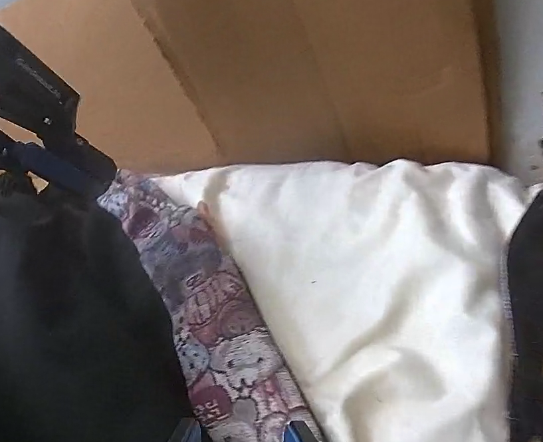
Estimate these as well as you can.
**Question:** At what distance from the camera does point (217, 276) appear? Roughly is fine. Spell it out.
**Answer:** twenty-eight centimetres

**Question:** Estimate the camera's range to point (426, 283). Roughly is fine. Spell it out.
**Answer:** twenty-four centimetres

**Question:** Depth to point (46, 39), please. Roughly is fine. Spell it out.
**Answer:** forty-one centimetres

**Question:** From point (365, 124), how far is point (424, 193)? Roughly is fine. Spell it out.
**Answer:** eight centimetres

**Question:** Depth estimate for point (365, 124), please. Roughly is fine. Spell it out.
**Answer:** thirty-four centimetres

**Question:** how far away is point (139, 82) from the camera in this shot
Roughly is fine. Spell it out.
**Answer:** forty centimetres

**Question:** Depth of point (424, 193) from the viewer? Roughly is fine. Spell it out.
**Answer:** twenty-nine centimetres

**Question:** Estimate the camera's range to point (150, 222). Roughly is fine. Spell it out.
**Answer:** thirty-four centimetres

